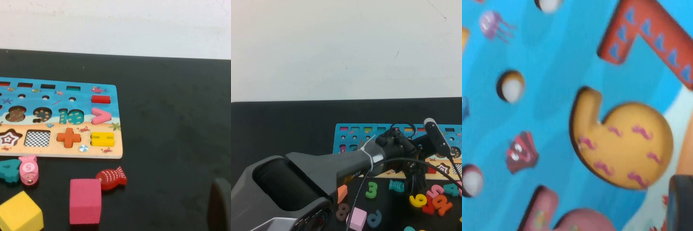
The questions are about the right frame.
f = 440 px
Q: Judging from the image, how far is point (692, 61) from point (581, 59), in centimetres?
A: Roughly 3.9 cm.
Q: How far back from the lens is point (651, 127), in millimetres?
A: Its depth is about 147 mm.
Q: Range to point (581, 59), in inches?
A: About 6.2 in.
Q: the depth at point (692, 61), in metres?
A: Looks like 0.143 m.
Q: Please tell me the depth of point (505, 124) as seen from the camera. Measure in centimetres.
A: The camera is 16.5 cm from point (505, 124).
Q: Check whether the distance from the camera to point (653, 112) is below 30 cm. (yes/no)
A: Yes.
